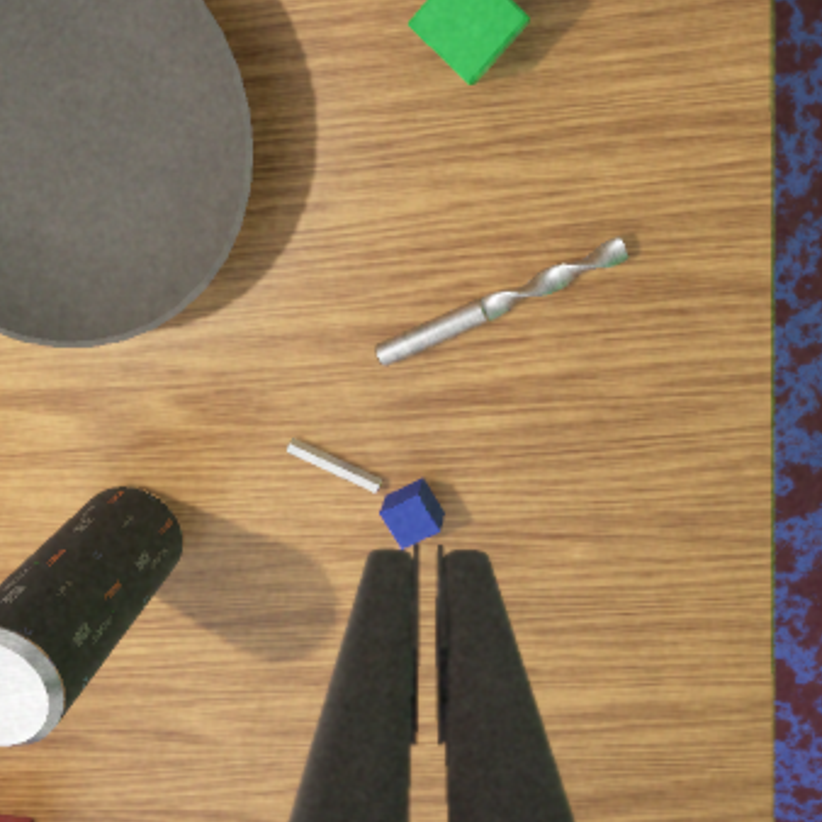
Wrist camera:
(1) Given the wrist camera frame, should the end effector be moved up or down to point directly at the can?
Solution: Down.
(2) how far left or right do the fingers have to go to be in line with the block at (412,514)
Give it in metres.
Solution: Left: 0.005 metres.
(3) If the end effector should aim straight at the bowl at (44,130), what in-plane move is needed in metres?
Solution: Left: 0.164 metres, then up: 0.020 metres.
(4) Lining up with the block at (468,20) — what's the left/right and up/down move for the gripper in metres?
Solution: Right: 0.017 metres, then up: 0.065 metres.
(5) Fingertips: closer than 0.6 metres to the drill bit at (494,305)?
Solution: Yes.
(6) 0.11 metres forward along the gripper axis — would that still leave it short of the can?
Solution: Yes.
(7) to reach the can do the jaws go right?
Solution: No.
